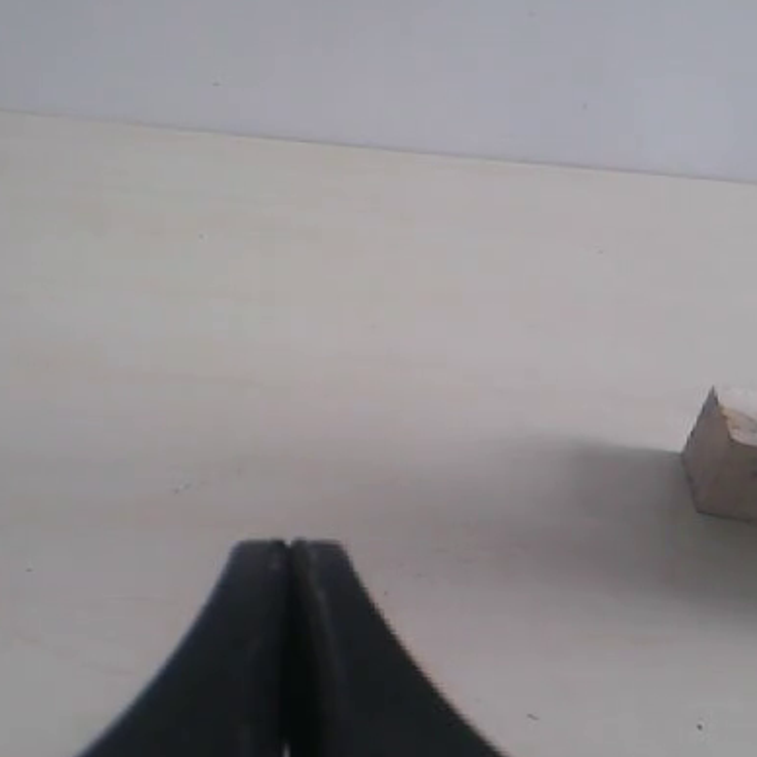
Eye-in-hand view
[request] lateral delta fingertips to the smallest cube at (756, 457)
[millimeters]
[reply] 181 millimeters to the right
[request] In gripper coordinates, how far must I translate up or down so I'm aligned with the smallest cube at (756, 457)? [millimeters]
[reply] 98 millimeters down
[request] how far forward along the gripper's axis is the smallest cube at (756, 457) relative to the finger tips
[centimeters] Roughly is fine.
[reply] 24 centimeters
